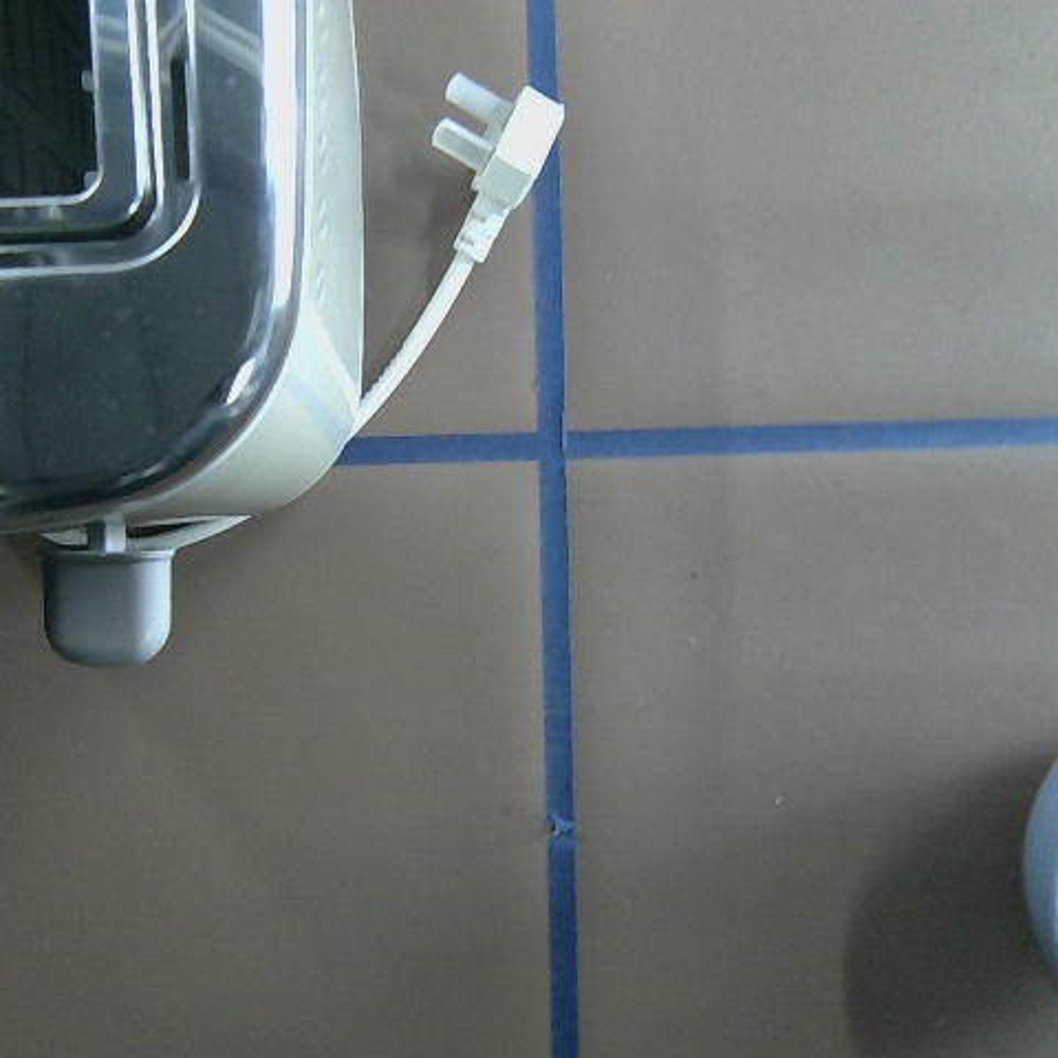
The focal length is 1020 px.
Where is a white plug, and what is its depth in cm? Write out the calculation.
Pixel: (508, 159)
Endpoints: (433, 139), (530, 187)
Apparent size = sqrt((530 - 433)^2 + (187 - 139)^2) = 108 px
Actual size: about 3.5 cm
Depth = focal length * actual size / apparent size = 1020 * 3.5 / 108 = 33.1 cm
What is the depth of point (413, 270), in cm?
35.7
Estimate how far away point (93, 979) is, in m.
0.360
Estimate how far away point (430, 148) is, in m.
0.356
